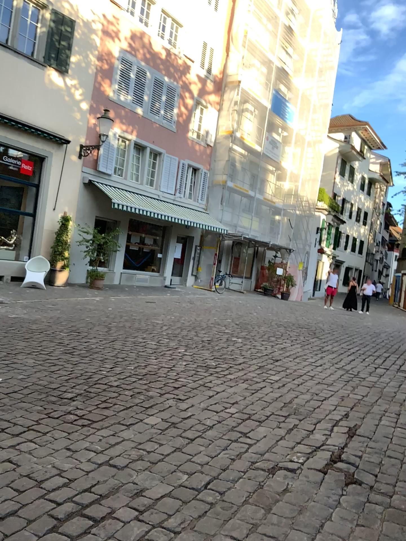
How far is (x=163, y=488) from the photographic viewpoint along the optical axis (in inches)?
98.3

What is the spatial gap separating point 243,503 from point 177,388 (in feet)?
7.02

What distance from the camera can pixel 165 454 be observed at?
2.94 m

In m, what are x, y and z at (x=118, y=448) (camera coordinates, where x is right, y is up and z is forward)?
(-0.55, -1.21, 2.98)

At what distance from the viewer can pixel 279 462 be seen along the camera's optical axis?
2939mm

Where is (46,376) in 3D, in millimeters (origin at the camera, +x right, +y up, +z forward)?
(-1543, -1106, 4477)

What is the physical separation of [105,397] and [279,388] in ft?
6.16

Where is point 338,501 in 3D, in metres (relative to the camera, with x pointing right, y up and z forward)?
(0.76, -1.32, 2.51)

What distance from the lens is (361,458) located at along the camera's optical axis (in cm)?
311

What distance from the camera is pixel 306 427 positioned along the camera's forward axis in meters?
3.69

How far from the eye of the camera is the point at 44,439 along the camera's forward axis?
302cm

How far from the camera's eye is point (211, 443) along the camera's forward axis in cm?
317

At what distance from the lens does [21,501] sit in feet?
7.46

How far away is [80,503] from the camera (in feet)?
7.52
